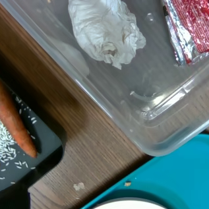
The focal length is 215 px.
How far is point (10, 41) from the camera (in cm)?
24.9
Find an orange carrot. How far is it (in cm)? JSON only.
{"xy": [3, 109], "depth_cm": 24.3}
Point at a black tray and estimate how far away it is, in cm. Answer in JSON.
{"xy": [46, 141], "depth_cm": 27.9}
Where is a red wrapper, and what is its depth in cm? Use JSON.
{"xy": [197, 27], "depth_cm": 21.8}
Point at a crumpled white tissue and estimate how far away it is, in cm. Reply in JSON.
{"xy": [105, 30], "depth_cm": 20.9}
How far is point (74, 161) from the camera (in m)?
0.29
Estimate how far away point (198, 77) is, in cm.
26.2
